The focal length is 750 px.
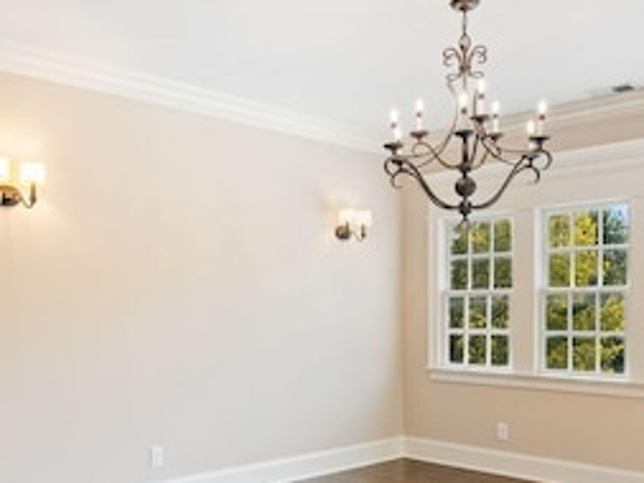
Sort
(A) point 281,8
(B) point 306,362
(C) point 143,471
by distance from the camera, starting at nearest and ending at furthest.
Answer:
(A) point 281,8 < (C) point 143,471 < (B) point 306,362

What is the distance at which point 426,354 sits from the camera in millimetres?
6538

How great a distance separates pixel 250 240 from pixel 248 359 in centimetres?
89

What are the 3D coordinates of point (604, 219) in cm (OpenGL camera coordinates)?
(208, 14, -568)

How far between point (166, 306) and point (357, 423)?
213cm

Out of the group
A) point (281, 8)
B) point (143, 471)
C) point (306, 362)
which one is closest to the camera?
point (281, 8)

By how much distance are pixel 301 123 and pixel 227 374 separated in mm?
2044

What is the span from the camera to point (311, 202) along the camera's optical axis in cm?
606

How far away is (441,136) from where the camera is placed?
641 centimetres

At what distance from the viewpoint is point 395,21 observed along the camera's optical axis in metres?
4.09

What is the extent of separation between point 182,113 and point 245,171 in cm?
66

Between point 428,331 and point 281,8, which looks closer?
point 281,8

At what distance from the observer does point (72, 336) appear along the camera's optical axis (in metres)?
4.52

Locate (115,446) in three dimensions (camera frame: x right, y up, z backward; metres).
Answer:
(-1.32, -1.32, -4.65)

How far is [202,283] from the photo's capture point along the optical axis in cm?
523

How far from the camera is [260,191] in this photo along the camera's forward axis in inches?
224

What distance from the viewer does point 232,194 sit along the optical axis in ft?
18.0

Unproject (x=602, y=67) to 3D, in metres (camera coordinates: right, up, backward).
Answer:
(1.73, 1.06, -4.86)

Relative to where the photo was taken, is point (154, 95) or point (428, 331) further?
point (428, 331)

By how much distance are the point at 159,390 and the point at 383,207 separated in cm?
274

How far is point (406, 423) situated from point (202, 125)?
3.18m

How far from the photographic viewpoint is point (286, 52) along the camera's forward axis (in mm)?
4544
